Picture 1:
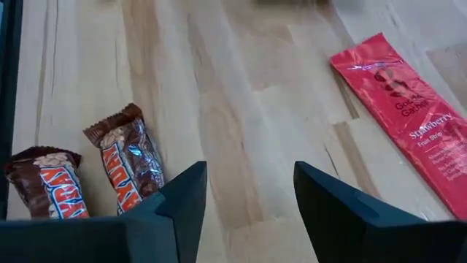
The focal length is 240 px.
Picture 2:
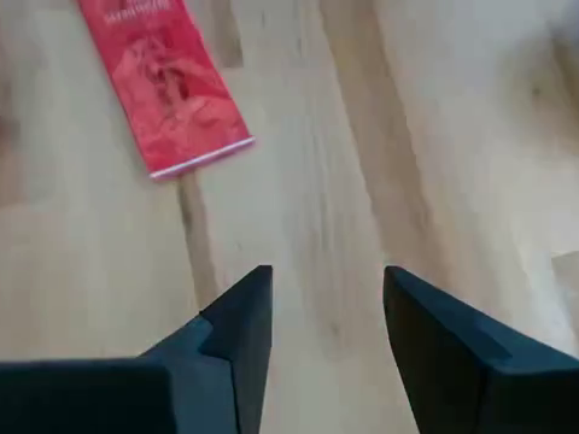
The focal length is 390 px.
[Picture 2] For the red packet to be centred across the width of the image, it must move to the right.
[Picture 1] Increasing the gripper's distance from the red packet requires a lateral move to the left.
